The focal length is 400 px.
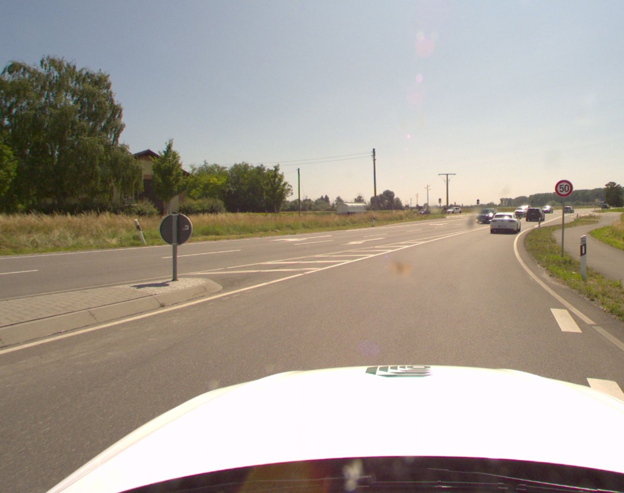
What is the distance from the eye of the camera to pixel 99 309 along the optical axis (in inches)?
253

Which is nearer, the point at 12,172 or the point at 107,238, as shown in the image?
the point at 107,238

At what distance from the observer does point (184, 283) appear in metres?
8.08

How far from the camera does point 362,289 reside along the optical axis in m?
7.92

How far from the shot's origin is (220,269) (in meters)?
10.8

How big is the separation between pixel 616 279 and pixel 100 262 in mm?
13861

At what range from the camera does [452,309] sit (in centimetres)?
617

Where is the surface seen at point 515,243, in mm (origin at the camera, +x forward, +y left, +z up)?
(17704, -9883, 74)

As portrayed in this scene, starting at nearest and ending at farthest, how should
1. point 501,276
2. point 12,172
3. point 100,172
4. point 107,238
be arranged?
point 501,276
point 107,238
point 12,172
point 100,172

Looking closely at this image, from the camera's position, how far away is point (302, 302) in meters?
7.03

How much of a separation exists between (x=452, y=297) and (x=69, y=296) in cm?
617

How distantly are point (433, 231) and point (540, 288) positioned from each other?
1995 centimetres

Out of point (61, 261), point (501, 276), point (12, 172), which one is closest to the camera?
point (501, 276)

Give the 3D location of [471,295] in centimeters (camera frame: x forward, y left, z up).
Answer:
(715, -304, -93)

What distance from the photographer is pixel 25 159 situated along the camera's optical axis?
39.7m

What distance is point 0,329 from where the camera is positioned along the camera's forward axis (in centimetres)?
553

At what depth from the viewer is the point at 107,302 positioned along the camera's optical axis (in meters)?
6.71

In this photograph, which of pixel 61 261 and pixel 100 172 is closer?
pixel 61 261

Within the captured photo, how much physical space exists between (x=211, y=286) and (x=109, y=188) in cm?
4231

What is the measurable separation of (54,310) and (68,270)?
547 cm

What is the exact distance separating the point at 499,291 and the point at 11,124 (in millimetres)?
44466

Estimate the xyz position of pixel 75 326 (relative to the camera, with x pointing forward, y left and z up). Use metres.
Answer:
(5.99, 2.93, -0.99)

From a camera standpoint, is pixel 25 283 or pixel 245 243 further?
pixel 245 243
